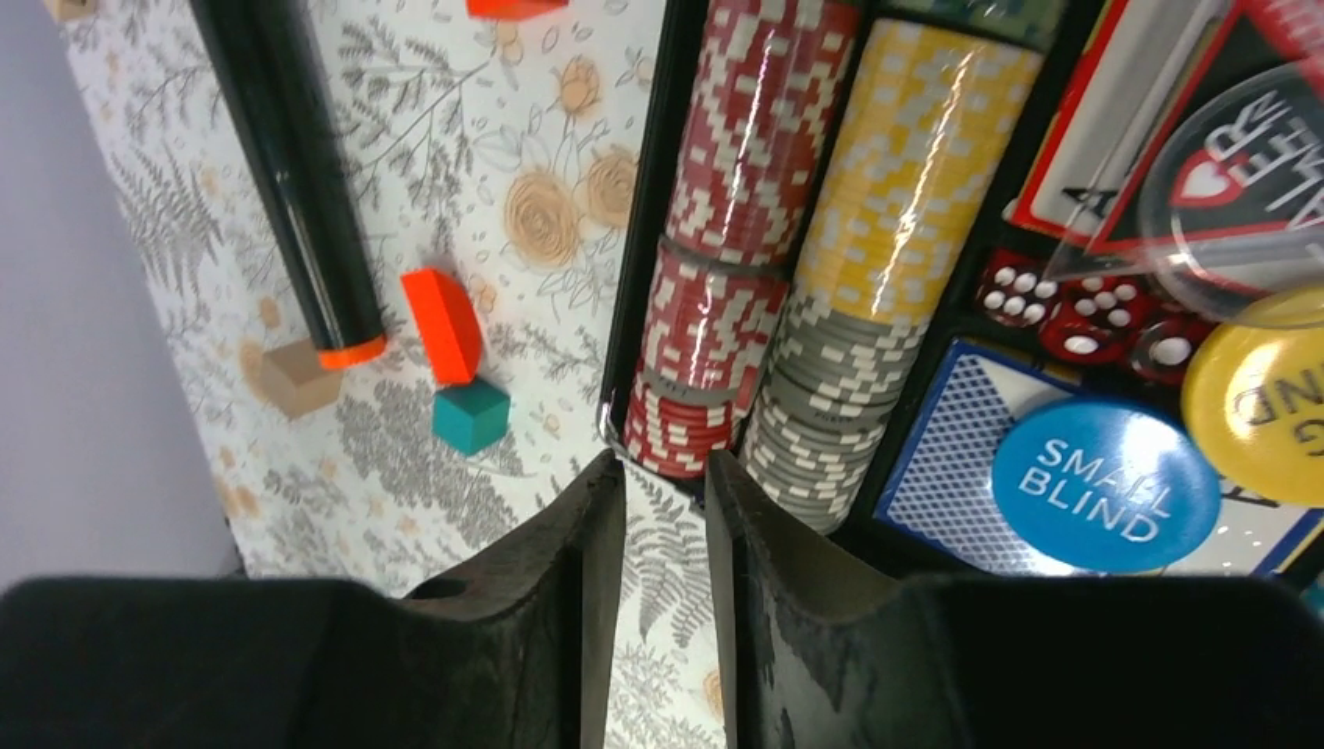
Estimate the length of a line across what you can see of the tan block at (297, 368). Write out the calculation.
Physical span ≈ 4.0 cm
Edge pixels: (288, 345), (314, 410)
Apparent span = √((314 − 288)² + (410 − 345)²) = 70 px
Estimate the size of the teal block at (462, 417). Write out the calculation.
Physical span ≈ 3.4 cm
Edge pixels: (434, 417), (508, 417)
Apparent span = 508 − 434 = 74 px
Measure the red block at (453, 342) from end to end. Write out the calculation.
Physical span ≈ 5.4 cm
Edge pixels: (429, 269), (467, 383)
Apparent span = √((467 − 429)² + (383 − 269)²) = 120 px
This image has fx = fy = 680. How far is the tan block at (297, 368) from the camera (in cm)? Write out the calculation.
Distance = focal length × physical span / apparent span = 680 × 4.0 / 70 = 38.9 cm
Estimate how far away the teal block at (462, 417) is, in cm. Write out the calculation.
Distance = focal length × physical span / apparent span = 680 × 3.4 / 74 = 31.2 cm
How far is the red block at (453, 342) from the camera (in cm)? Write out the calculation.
Distance = focal length × physical span / apparent span = 680 × 5.4 / 120 = 30.6 cm
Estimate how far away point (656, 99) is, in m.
0.20
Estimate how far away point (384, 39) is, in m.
0.29
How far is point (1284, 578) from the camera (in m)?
0.16
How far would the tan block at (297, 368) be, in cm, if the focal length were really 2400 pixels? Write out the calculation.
Distance = focal length × physical span / apparent span = 2400 × 4.0 / 70 = 137.1 cm
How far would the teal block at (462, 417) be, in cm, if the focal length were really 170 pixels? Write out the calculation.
Distance = focal length × physical span / apparent span = 170 × 3.4 / 74 = 7.8 cm
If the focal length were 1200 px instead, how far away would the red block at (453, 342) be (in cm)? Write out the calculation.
Distance = focal length × physical span / apparent span = 1200 × 5.4 / 120 = 54.0 cm
